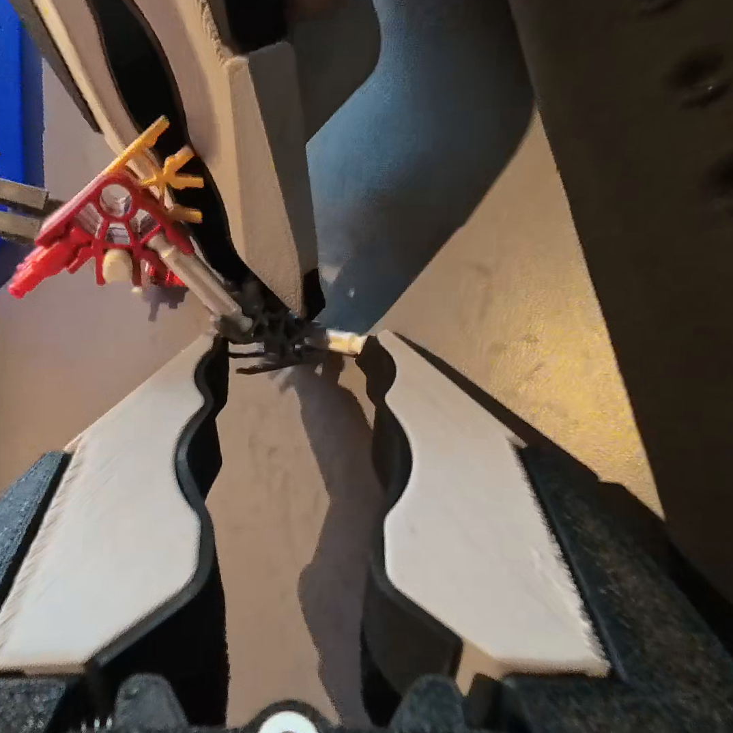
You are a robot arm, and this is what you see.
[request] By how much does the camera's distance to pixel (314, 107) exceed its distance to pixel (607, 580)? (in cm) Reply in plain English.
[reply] 6 cm farther.
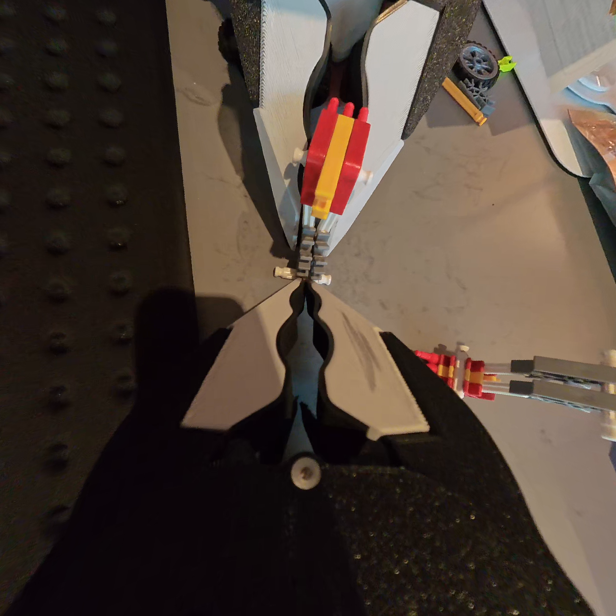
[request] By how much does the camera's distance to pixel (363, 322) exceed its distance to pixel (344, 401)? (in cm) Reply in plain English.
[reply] 3 cm farther.
